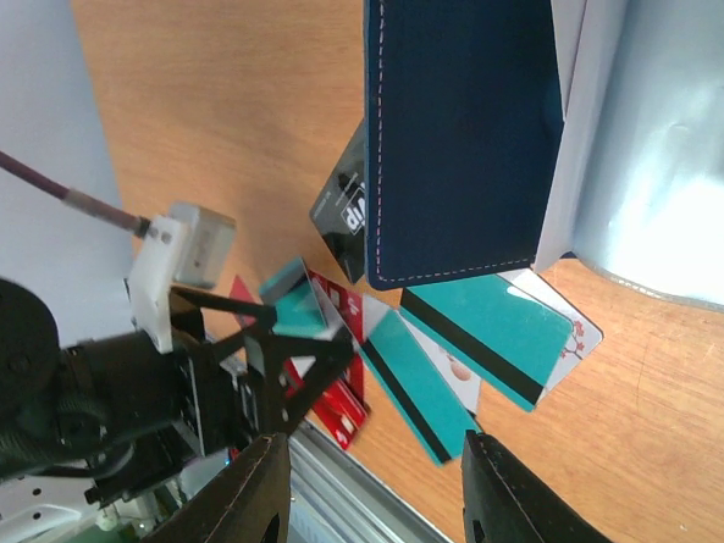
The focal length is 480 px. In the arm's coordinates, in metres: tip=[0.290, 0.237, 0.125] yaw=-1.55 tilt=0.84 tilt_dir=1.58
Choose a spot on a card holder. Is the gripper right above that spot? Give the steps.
Card holder: pixel (464, 115)
Going straight down, the gripper lands at: (627, 292)
Offset right in the picture: about -0.037 m
Offset up in the picture: about 0.058 m
Picture right, in the arm's axes = (cos(yaw), sin(yaw)) = (cos(-1.55), sin(-1.55)) = (0.021, -1.000)
Picture up, in the arm's axes = (-sin(yaw), cos(yaw)) = (1.000, 0.021)
Move = offset right * picture right + offset up * picture up = -0.037 * (0.021, -1.000) + 0.058 * (1.000, 0.021) = (0.057, 0.038) m
Target = tip + move = (0.290, 0.237) + (0.057, 0.038) = (0.347, 0.275) m
Distance to move = sqrt(0.057^2 + 0.038^2) = 0.069 m
Lined up (within 0.02 m)? 0.069 >= 0.02, so no
